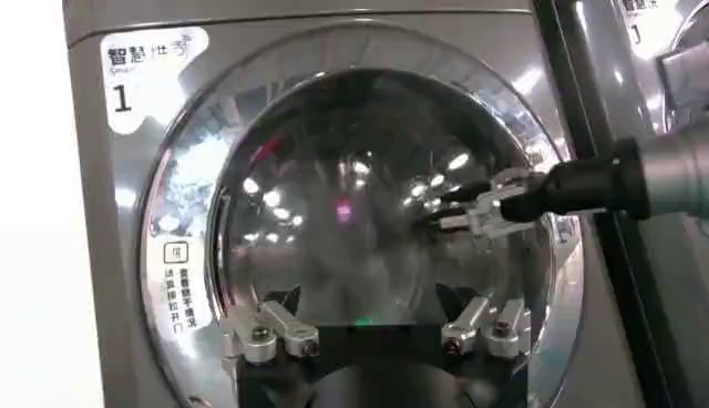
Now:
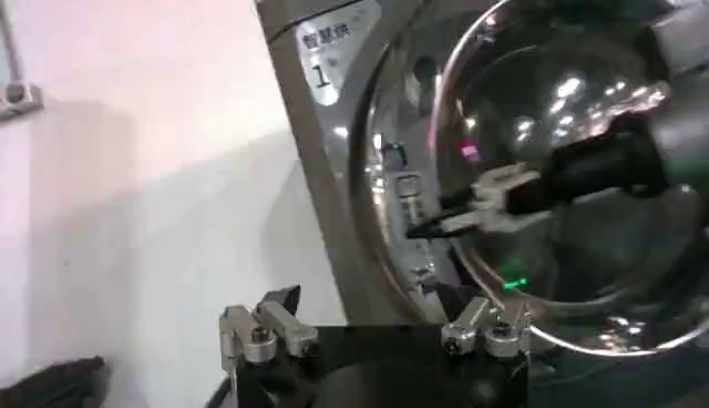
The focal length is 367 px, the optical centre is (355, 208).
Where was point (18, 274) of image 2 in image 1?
out of view
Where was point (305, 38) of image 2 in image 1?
[111, 51]
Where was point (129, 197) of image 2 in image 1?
out of view
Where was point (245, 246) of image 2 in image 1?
out of view
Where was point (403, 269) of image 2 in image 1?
[178, 349]
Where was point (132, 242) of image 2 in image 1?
out of view
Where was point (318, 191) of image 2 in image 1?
[94, 236]
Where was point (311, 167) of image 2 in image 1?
[91, 206]
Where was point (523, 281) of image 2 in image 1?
hidden
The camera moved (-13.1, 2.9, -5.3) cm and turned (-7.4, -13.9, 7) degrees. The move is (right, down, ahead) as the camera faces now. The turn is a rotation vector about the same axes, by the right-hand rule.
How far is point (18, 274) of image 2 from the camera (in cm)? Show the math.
Match in image 1: out of view, so can't triangulate
Depth by eye ≈ 53.1 cm
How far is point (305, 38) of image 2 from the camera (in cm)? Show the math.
Match in image 1: (111, 51)
Lens distortion: small
Without the rotation = (111, 51) rotated by (7.4, 13.9, -7) degrees = (196, 40)
Shift in x = 196 - 305 = -109 px
Pixels from centre = 196 - 355 = -159 px
Depth = (focal length * move right - pixels from centre * move ahead) / shift = (367 * (-13.1) - (-159) * (-5.3)) / (-109) = (-4807.7 - 842.7) / (-109) = -5650.4 / (-109) = 51.8 cm
